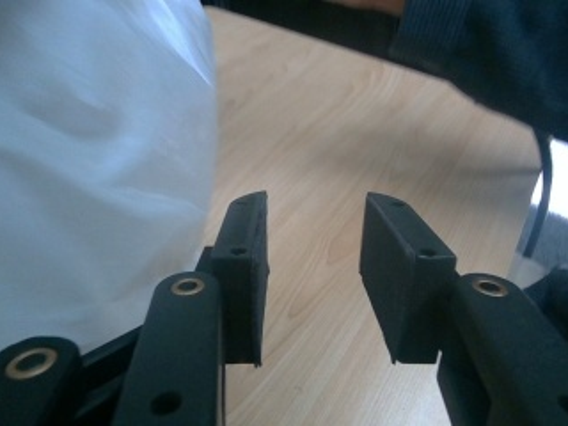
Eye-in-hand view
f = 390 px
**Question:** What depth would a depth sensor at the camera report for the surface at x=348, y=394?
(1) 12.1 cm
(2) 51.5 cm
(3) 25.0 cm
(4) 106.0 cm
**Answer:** (3)

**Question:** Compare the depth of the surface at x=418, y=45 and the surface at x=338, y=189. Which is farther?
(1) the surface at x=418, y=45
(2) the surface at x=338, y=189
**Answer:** (2)

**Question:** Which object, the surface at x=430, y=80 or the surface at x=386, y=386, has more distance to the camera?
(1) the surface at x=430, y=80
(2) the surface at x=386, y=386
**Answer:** (1)

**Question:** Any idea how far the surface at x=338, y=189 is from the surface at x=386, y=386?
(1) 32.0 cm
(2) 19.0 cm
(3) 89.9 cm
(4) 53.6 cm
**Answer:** (2)

